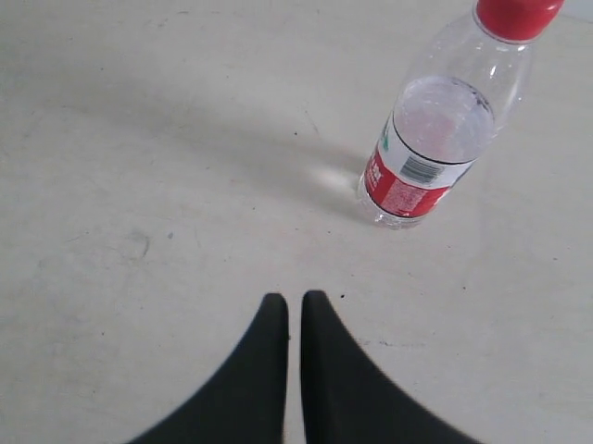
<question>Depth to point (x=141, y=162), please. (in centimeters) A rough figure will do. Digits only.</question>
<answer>41</answer>
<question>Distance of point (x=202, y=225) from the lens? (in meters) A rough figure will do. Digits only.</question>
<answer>0.39</answer>
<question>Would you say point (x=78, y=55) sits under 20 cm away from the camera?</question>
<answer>No</answer>
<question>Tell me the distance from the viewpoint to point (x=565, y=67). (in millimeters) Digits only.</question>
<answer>482</answer>
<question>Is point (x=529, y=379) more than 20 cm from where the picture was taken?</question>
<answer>Yes</answer>
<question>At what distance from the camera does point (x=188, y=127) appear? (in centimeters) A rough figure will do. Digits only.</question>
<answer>43</answer>
